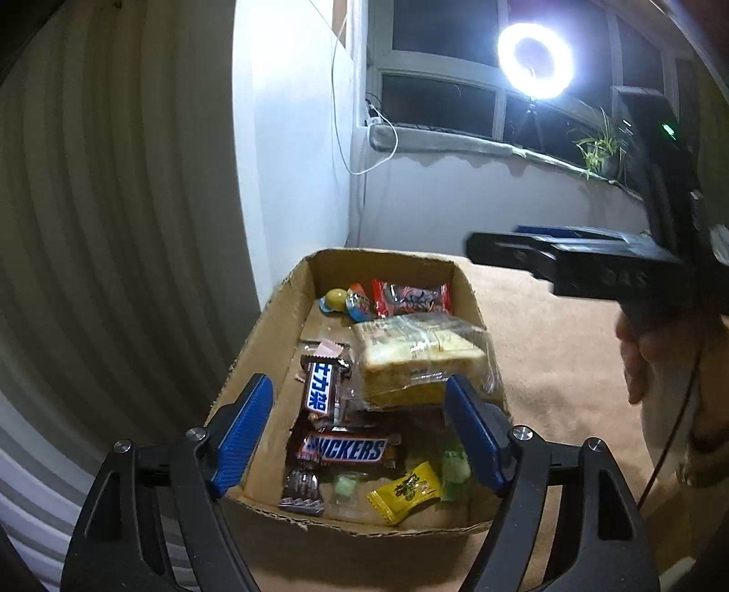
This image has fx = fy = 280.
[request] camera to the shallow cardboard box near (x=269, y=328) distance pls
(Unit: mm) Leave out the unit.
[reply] 214
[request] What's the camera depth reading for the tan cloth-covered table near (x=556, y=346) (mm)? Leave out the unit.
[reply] 268
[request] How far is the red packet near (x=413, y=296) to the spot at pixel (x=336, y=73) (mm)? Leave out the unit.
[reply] 435
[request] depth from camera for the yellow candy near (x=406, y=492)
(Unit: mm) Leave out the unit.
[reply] 147
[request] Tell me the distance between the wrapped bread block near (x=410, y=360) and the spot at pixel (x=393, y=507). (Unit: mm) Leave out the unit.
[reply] 97
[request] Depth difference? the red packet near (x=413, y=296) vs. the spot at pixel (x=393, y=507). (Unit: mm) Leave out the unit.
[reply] 141
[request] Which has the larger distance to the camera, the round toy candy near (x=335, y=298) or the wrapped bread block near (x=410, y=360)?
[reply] round toy candy
